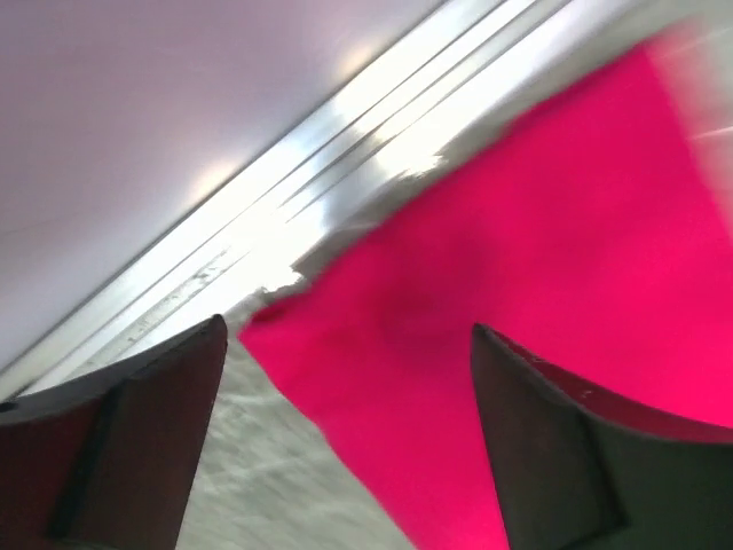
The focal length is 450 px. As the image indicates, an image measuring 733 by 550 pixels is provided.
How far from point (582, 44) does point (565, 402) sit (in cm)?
20.4

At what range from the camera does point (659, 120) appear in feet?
0.731

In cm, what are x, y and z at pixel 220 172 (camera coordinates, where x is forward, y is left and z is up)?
(23.1, 7.5, 5.5)

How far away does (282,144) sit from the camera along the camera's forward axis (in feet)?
0.748

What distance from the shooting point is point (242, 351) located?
0.835ft

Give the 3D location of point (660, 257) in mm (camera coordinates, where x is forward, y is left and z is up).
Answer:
(240, -160, 11)

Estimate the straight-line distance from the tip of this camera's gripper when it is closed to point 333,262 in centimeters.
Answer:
9.7

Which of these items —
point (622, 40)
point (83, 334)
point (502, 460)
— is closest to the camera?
point (502, 460)

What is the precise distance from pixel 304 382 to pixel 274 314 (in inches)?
1.71

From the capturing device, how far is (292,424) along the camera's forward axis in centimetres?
26.7

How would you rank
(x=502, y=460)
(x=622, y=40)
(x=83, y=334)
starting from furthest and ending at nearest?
(x=83, y=334), (x=622, y=40), (x=502, y=460)

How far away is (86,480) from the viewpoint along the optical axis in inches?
3.00

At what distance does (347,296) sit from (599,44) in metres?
0.177

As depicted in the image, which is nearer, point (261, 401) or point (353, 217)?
point (353, 217)

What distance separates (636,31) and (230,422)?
299 mm

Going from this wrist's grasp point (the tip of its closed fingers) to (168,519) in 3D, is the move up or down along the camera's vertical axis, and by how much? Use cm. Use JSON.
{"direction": "down", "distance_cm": 4.1}

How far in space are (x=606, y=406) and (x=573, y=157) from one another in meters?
0.180

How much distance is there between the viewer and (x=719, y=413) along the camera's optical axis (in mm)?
265

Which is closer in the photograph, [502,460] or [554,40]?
[502,460]

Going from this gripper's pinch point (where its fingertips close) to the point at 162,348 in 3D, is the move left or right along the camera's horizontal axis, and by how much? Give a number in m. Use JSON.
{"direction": "left", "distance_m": 0.046}

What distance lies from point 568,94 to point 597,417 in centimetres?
19.6

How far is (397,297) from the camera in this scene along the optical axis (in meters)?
0.246

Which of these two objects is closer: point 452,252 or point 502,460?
point 502,460

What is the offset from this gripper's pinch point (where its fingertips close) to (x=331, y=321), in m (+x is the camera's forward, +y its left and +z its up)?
(0.099, 0.012, -0.006)

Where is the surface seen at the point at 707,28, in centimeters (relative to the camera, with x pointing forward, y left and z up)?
(21.5, -16.5, 12.1)

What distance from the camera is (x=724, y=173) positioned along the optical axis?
9.15 inches

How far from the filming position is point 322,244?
9.48 inches
